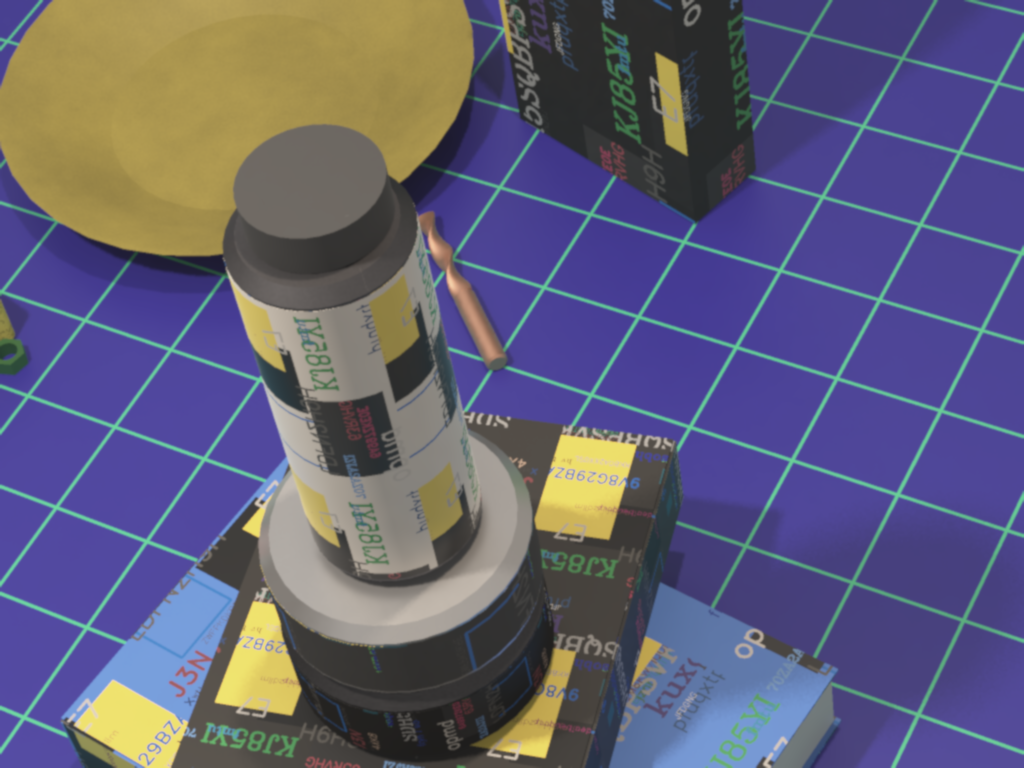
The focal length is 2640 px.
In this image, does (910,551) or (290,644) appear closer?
(290,644)

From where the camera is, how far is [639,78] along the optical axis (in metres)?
1.005

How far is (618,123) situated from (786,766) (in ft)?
0.943

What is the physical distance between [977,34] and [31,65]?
1.310ft

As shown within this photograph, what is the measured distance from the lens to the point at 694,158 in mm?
1021

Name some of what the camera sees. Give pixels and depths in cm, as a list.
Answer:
- nut [14,361]: 104.0 cm
- can [364,400]: 71.9 cm

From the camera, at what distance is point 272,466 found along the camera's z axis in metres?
0.999

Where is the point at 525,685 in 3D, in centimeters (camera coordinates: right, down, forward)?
(0.4, 9.5, 82.8)

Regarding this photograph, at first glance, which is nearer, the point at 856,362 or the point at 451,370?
the point at 451,370

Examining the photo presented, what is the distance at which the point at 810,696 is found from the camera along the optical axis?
0.867 m

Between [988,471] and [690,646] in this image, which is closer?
[690,646]

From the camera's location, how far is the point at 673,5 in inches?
37.66

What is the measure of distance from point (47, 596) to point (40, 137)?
223mm

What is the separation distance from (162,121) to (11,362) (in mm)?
138

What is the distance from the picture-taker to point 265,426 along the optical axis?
1.011 metres

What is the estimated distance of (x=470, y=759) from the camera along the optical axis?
830mm

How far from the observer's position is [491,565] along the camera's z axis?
790mm

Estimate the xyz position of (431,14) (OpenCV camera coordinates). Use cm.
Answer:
(-3.4, -15.6, 111.6)
